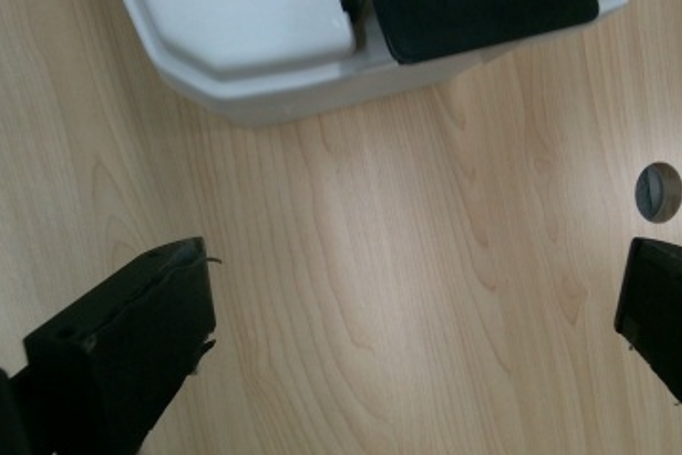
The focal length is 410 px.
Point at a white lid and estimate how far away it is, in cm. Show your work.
Location: (237, 38)
Edges: (158, 40), (353, 40)
Size in the image = 353 - 158 = 195 px
True size ~ 5.2 cm
Distance from the camera = focal length * true size / size in the image = 410 * 5.2 / 195 = 10.9 cm
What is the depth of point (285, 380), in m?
0.260
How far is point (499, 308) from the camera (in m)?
0.298
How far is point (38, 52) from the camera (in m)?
0.216
